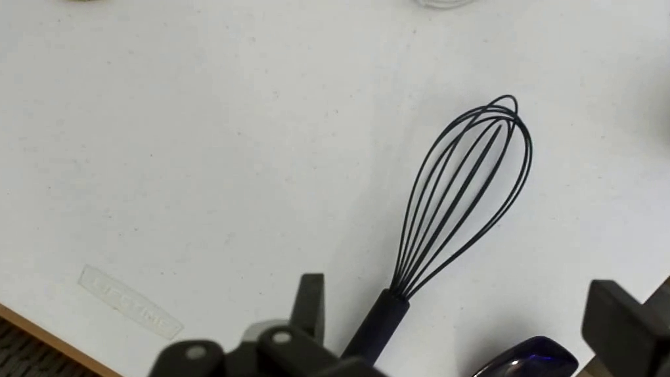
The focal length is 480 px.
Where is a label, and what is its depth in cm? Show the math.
Location: (105, 288)
Endpoints: (81, 273), (177, 333)
Apparent size = sqrt((177 - 81)**2 + (333 - 273)**2) = 113 px
Physical size ~ 7.6 cm
Depth = focal length * physical size / apparent size = 480 * 7.6 / 113 = 32.3 cm
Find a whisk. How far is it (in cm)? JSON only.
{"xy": [446, 188], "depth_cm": 33.2}
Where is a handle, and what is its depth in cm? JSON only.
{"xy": [388, 310], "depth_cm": 33.1}
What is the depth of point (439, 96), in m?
0.317
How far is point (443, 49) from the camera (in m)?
0.310
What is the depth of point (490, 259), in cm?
34.8
